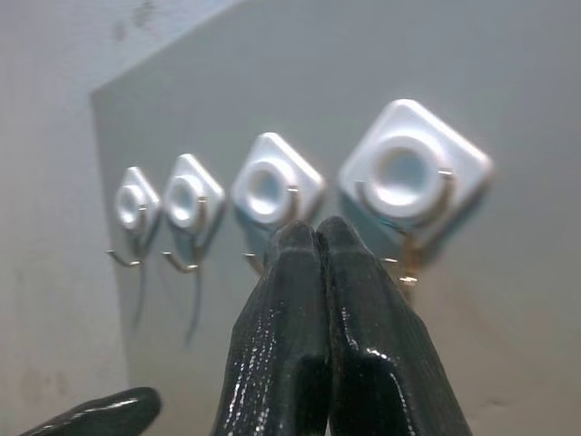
1. From where this photo was taken, how far away is the surface at (x=444, y=113), in inches? Use a full sentence.
The camera sees the surface at (x=444, y=113) at a depth of 4.6 inches.
2. From where this photo was taken, how far away is the surface at (x=523, y=351), in inches? Use a full sentence.
The camera sees the surface at (x=523, y=351) at a depth of 4.4 inches.
3. From where this photo was taken, how far away is the surface at (x=379, y=189), in inches? Use a full sentence.
The camera sees the surface at (x=379, y=189) at a depth of 5.2 inches.
4. From where this photo was taken, how far away is the surface at (x=394, y=104), in inches? Use a full sentence.
The camera sees the surface at (x=394, y=104) at a depth of 5.0 inches.
5. From where this photo was taken, how far away is the surface at (x=99, y=213), in inches? Use a full sentence.
The camera sees the surface at (x=99, y=213) at a depth of 11.2 inches.
6. From where this photo was taken, how far away is the surface at (x=519, y=193), in inches? Use a full sentence.
The camera sees the surface at (x=519, y=193) at a depth of 4.2 inches.
